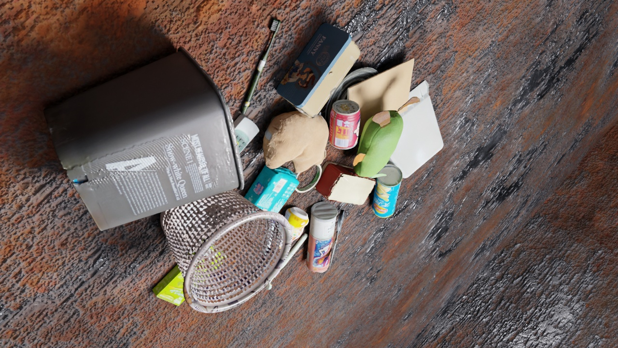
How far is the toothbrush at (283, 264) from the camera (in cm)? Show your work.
Edge pixels: (305, 233), (265, 289)
Actual size parallel to the image plane ≈ 18.9 cm
Size in the image = √((305 - 265)² + (289 - 233)²) = 69 px
Focal length ≈ 440 px
Depth = focal length · actual size / size in the image = 440 · 18.9 / 69 = 120.5 cm
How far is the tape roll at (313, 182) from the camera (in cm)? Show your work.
Edge pixels: (321, 166), (297, 192)
Actual size parallel to the image plane ≈ 8.7 cm
Size in the image = √((321 - 297)² + (192 - 166)²) = 35 px
Depth = focal length · actual size / size in the image = 440 · 8.7 / 35 = 109.4 cm
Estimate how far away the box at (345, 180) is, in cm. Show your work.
Edge pixels: (322, 169), (373, 188)
Actual size parallel to the image plane ≈ 14.3 cm
Size in the image = √((373 - 322)² + (188 - 169)²) = 54 px
Depth = focal length · actual size / size in the image = 440 · 14.3 / 54 = 116.5 cm
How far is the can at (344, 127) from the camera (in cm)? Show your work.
Edge pixels: (345, 99), (343, 149)
Actual size parallel to the image plane ≈ 11.2 cm
Size in the image = √((345 - 343)² + (149 - 99)²) = 50 px
Depth = focal length · actual size / size in the image = 440 · 11.2 / 50 = 98.6 cm
